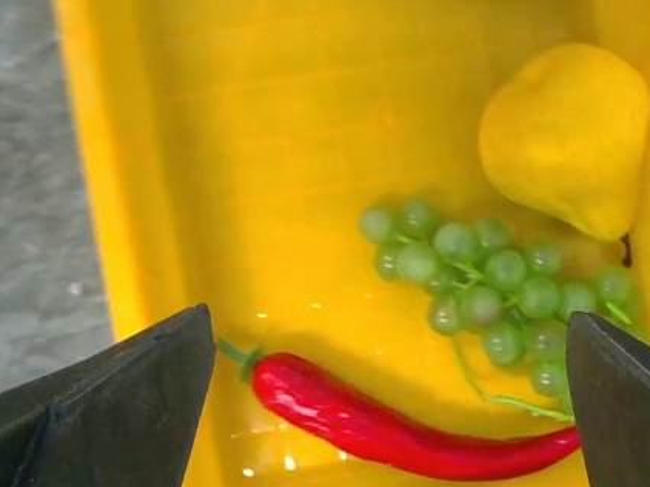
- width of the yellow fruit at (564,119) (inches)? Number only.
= 2.7
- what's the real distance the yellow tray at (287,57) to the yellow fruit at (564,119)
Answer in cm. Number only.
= 13.7
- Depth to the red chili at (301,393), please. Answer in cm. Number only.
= 29.2
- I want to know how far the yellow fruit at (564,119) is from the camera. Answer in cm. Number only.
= 26.7
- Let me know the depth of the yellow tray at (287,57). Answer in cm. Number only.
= 31.9
